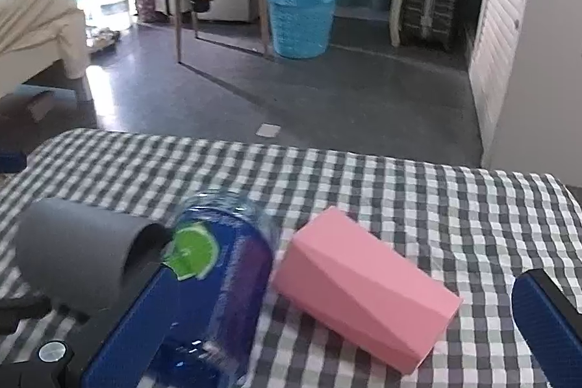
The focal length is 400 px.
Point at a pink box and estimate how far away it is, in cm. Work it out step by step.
Position in the image: (341, 274)
Edges: (334, 331), (394, 250)
Span in pixels = √((394 - 334)² + (331 - 250)²) = 101 px
True span ≈ 5.7 cm
Distance = focal length · true span / span in pixels = 400 · 5.7 / 101 = 22.6 cm
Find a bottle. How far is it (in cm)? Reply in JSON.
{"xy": [219, 254], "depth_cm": 20.1}
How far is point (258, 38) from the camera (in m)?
2.190
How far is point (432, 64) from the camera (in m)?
2.035
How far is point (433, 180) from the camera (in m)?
0.358
